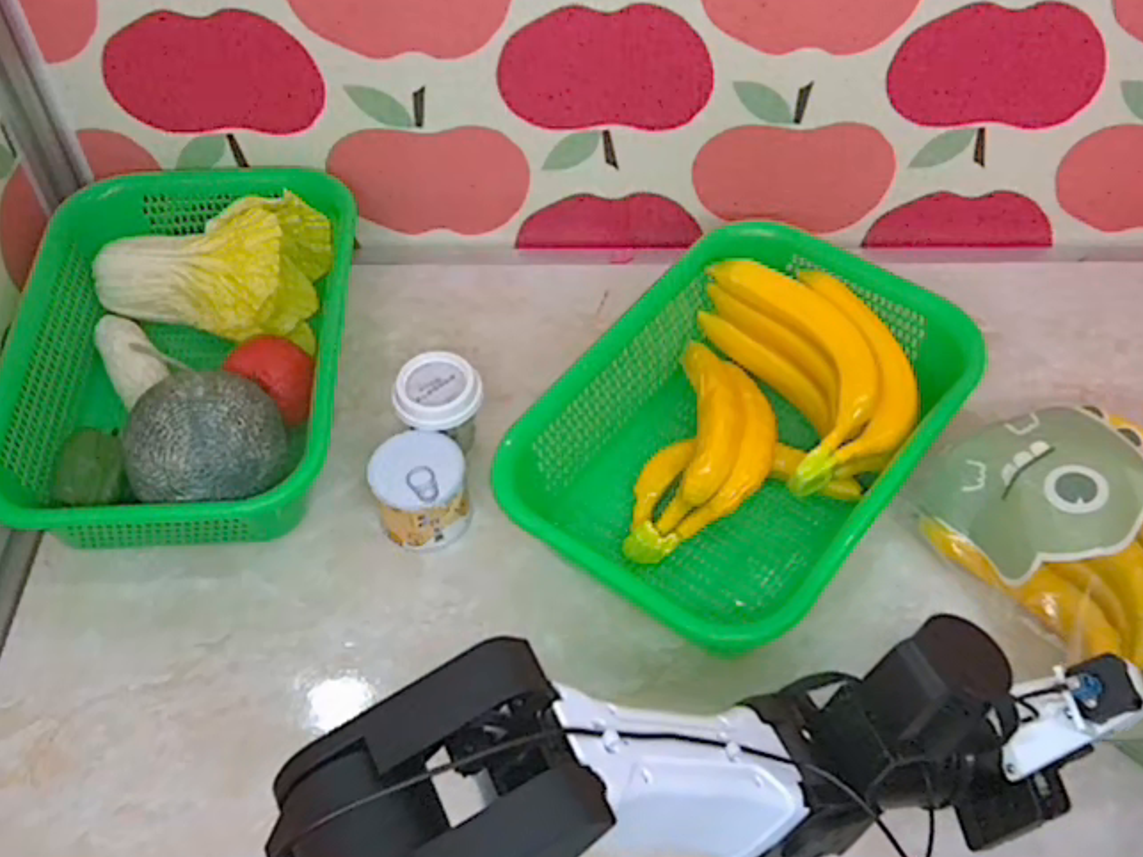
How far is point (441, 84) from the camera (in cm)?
112.6
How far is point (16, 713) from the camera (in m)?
0.95
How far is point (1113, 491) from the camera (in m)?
0.94
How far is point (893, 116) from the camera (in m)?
1.17
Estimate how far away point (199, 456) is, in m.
0.96
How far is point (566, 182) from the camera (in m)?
1.21
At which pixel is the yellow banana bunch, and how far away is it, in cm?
(827, 349), 104.3 cm
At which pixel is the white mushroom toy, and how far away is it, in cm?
(130, 363), 110.1 cm
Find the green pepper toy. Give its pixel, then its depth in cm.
(93, 459), 101.5 cm
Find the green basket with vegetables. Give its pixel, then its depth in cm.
(166, 358), 111.5 cm
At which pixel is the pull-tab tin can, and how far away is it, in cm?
(418, 479), 100.8 cm
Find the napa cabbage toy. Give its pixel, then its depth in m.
(251, 269), 1.086 m
